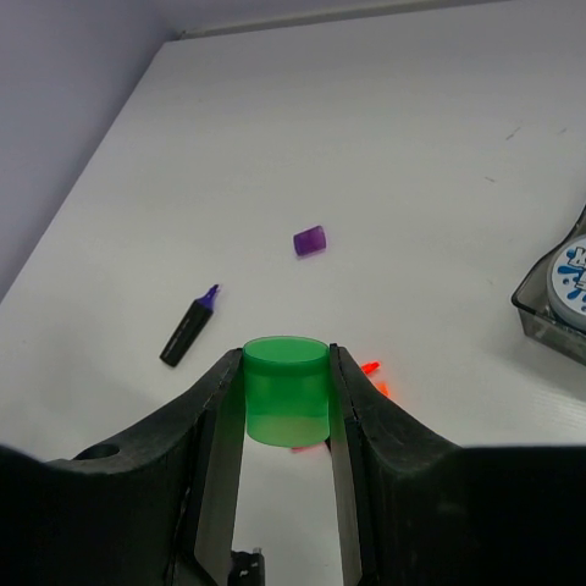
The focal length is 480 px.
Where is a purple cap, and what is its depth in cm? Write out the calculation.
Location: (311, 241)
Edges: (295, 246), (325, 236)
Apparent size = sqrt((325 - 295)**2 + (246 - 236)**2) = 32 px
Physical size ~ 3.3 cm
Depth = focal length * physical size / apparent size = 480 * 3.3 / 32 = 49.5 cm
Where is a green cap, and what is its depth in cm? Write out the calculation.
Location: (285, 366)
Edges: (287, 337), (287, 446)
Apparent size = 446 - 337 = 109 px
Physical size ~ 3.1 cm
Depth = focal length * physical size / apparent size = 480 * 3.1 / 109 = 13.7 cm
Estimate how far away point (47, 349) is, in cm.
61.8
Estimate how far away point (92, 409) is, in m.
0.54
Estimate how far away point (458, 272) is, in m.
0.42
